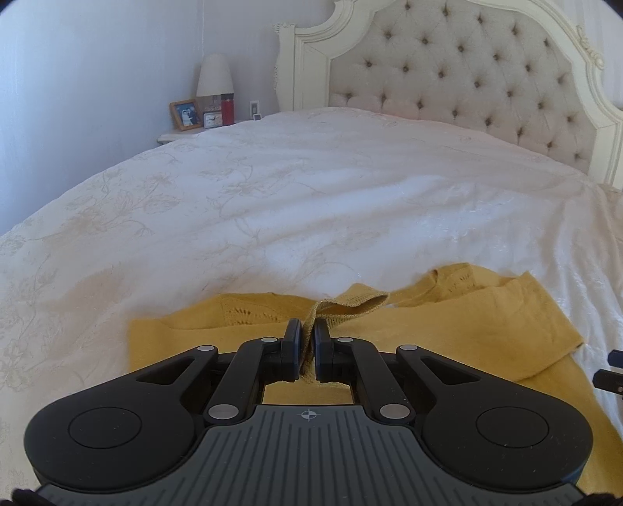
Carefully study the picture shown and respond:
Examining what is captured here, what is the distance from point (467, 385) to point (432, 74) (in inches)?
51.79

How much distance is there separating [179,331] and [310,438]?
22.1cm

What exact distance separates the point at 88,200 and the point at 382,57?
1227mm

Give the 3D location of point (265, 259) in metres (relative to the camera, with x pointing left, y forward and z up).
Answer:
(0.048, 0.328, 0.001)

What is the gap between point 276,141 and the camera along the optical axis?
70.3cm

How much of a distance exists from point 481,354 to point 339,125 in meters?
0.823

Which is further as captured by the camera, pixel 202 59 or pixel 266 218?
pixel 202 59

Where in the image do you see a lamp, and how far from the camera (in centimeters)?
[214, 74], 124.9 centimeters

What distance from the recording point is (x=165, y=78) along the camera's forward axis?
1.206m

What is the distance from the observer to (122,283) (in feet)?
0.904

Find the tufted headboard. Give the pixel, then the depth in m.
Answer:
(467, 74), 0.895 m

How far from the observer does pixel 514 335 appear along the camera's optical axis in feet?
0.808

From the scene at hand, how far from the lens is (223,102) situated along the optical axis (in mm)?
1148

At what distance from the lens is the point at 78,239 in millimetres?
331

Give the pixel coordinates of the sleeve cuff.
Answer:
[350, 304]

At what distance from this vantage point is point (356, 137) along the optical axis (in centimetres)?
77.2

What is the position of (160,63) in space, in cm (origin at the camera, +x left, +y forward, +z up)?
(78.6, 113.3, 105.3)

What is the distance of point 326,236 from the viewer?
364 millimetres

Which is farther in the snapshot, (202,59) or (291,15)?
(202,59)

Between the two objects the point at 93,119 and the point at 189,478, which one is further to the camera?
the point at 93,119
